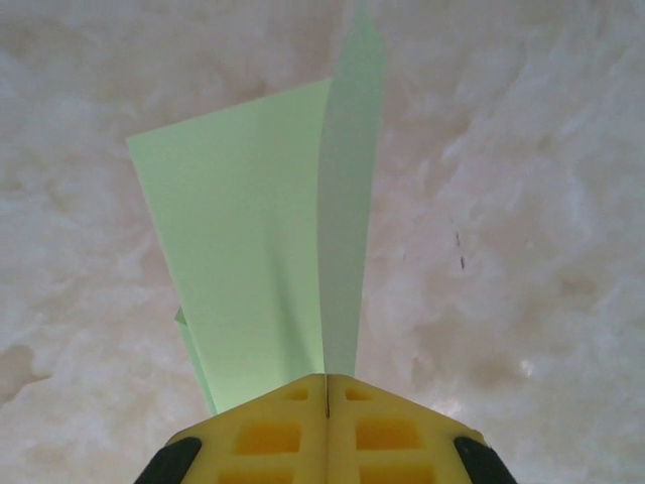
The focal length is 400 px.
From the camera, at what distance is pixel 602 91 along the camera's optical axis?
227 mm

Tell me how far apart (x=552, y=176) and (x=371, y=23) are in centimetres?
13.7

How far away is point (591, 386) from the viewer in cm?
22.5

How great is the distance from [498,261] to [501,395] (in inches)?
3.02

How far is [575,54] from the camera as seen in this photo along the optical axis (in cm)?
22.7

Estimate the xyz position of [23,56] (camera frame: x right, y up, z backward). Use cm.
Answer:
(-17.5, 11.1, -23.0)

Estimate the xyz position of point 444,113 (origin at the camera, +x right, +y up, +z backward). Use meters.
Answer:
(0.070, 0.076, -0.227)

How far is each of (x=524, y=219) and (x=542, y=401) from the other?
0.105m

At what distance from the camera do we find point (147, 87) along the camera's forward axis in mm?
229

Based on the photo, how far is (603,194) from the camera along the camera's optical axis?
0.741 ft

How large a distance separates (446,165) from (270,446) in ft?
0.633

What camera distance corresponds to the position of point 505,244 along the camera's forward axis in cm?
22.6

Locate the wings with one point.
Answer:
(253,253)

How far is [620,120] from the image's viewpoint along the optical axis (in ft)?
0.742

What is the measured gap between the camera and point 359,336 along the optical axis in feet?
0.741
